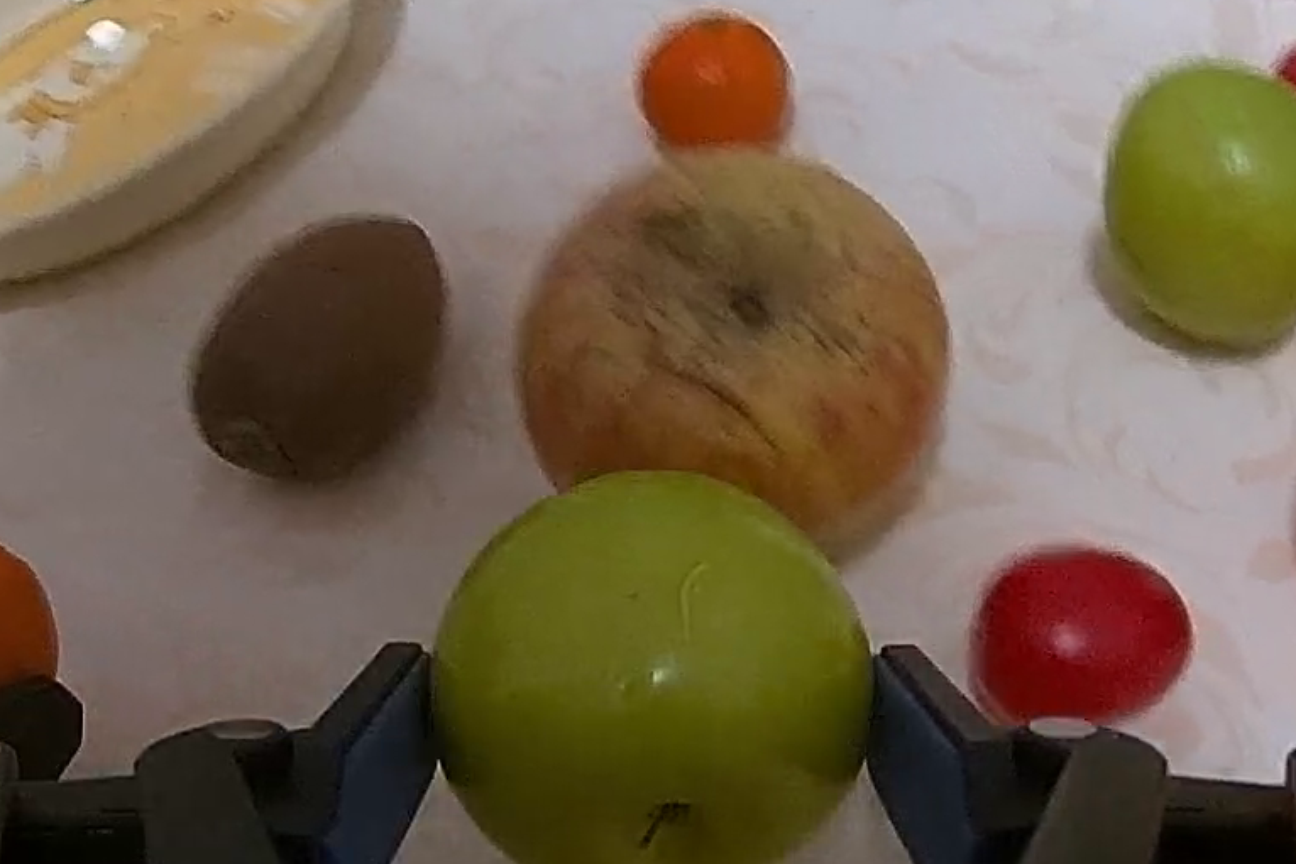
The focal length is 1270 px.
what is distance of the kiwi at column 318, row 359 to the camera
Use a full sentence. From the viewpoint of this photo, the kiwi at column 318, row 359 is 24.2 cm away.
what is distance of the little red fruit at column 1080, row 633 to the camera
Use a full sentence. From the viewpoint of this photo, the little red fruit at column 1080, row 633 is 18.0 cm away.
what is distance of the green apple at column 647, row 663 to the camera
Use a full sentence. From the viewpoint of this photo, the green apple at column 647, row 663 is 11.9 cm away.
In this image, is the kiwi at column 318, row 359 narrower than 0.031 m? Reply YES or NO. NO
